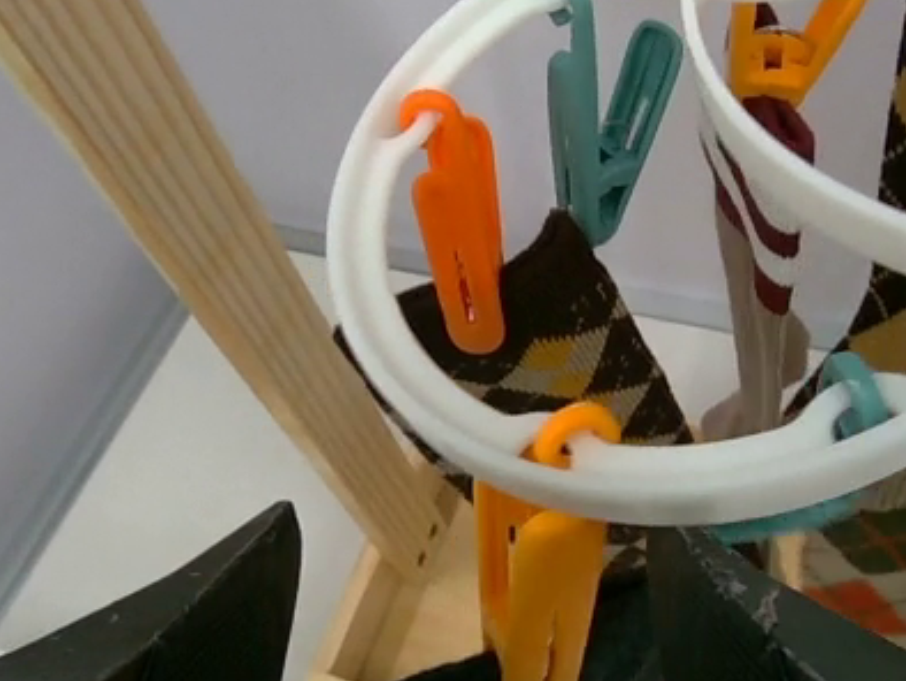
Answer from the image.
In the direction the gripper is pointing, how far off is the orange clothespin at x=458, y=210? 0.062 m from the fingertips.
